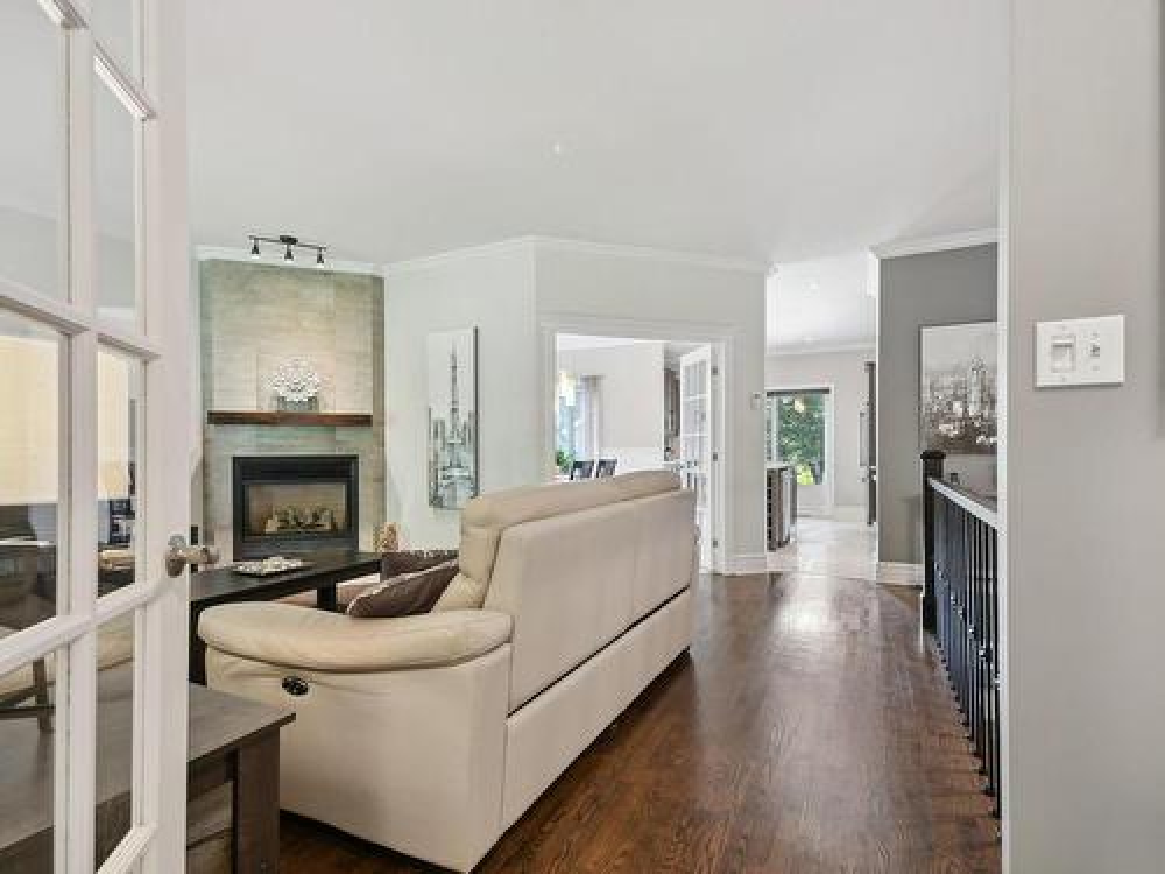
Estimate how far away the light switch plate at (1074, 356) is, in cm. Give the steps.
Edges: (1034, 351), (1125, 351)
Actual size ≈ 15.0 cm
Apparent size = 1125 - 1034 = 91 px
Focal length ≈ 640 px
Distance = focal length · actual size / apparent size = 640 · 15.0 / 91 = 105.5 cm
